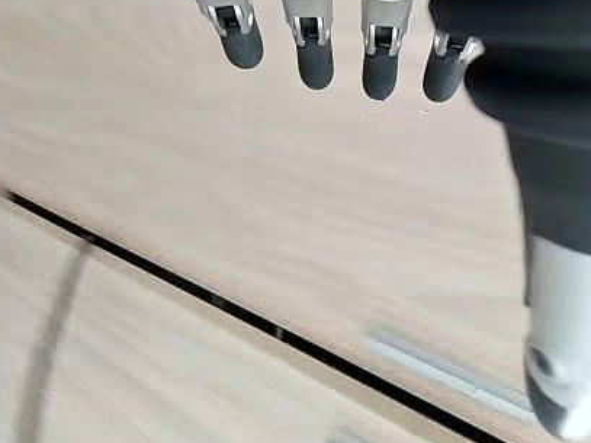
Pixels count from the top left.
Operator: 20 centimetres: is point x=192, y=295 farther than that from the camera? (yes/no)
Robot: yes
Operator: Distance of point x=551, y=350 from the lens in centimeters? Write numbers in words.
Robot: eight centimetres
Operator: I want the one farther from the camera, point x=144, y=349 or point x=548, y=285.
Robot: point x=144, y=349
